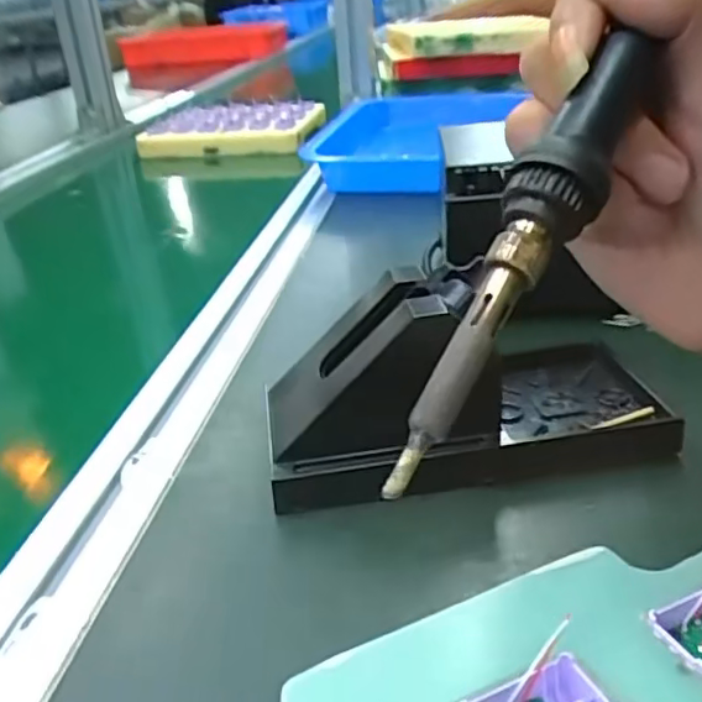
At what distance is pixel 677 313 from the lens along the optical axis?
22.1 cm

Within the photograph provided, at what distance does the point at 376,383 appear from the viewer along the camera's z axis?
272 mm

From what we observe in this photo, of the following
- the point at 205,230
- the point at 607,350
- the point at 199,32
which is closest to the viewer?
the point at 607,350

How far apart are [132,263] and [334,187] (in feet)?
1.88

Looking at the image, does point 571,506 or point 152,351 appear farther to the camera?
point 152,351

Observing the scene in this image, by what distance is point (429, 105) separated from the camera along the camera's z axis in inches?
32.35

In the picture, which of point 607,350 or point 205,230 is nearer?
point 607,350

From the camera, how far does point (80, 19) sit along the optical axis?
2.835ft

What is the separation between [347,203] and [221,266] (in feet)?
1.83

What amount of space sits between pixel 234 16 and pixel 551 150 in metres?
2.21

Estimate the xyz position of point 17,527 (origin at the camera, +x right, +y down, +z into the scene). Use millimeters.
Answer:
(-581, 307, 1252)

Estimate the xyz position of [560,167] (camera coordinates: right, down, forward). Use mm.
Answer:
(47, -41, 160)

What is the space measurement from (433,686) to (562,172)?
121 mm

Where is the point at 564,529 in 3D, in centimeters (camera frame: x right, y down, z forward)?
(8.1, 6.8, 27.4)

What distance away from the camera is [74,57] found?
0.91m

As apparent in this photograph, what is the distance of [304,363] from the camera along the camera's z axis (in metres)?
0.30

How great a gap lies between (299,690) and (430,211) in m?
0.49

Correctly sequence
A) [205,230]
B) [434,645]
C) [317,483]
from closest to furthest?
[434,645]
[317,483]
[205,230]

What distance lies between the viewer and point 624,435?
0.898ft

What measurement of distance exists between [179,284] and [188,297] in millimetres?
32

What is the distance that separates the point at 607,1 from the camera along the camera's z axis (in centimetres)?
17.2

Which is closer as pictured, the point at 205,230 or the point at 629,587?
the point at 629,587

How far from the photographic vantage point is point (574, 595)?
0.619ft
